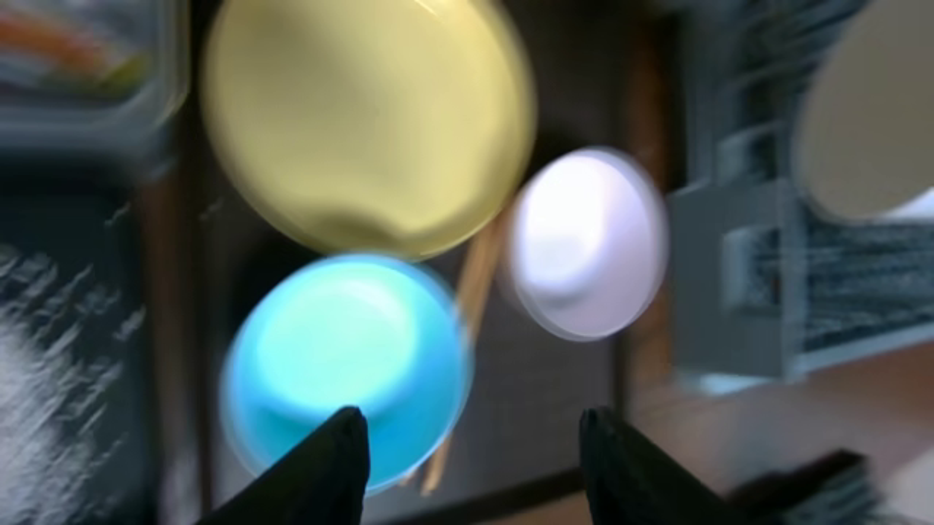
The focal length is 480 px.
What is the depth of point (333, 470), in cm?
7.3
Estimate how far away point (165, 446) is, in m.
0.24
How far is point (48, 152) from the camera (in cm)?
21.2
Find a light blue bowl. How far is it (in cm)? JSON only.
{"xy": [352, 340], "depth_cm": 28.0}
